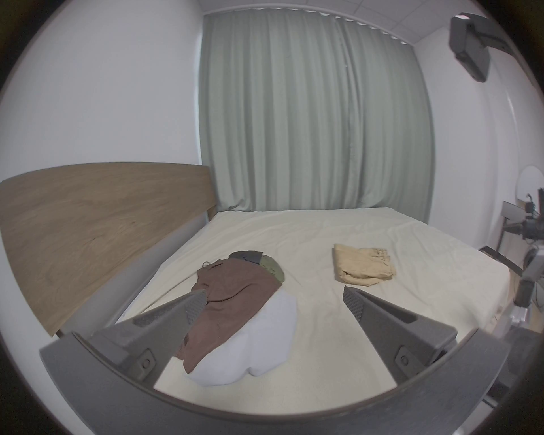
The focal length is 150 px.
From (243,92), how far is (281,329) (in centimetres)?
169.7

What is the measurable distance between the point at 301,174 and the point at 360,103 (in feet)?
3.291

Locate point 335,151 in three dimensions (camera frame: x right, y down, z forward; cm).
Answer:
(63.1, -66.5, 132.4)

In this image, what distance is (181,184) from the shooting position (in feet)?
2.773

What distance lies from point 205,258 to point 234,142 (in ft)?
3.571

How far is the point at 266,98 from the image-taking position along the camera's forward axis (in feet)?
3.810

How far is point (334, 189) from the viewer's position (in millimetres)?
1463

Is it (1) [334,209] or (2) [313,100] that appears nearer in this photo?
(2) [313,100]

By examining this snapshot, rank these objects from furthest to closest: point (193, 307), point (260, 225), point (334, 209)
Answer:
point (334, 209) > point (260, 225) > point (193, 307)

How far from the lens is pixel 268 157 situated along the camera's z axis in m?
1.357

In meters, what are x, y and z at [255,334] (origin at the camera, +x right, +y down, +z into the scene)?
(-0.036, 0.264, 0.279)

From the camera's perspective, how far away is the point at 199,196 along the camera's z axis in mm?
1107

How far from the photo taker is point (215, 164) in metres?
1.276

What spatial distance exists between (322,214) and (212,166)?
3.684 ft

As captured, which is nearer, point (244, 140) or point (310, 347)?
point (310, 347)

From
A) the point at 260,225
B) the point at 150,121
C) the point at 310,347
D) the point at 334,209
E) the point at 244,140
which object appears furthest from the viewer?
the point at 334,209

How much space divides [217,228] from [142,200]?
0.556m

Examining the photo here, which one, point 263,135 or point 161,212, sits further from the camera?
point 263,135

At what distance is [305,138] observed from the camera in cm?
127.9

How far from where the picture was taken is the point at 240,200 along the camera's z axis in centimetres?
144.1

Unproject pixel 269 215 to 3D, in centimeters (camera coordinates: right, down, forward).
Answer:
(-2.2, -1.8, 130.0)

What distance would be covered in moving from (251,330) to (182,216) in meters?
0.805

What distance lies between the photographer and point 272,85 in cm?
108.8
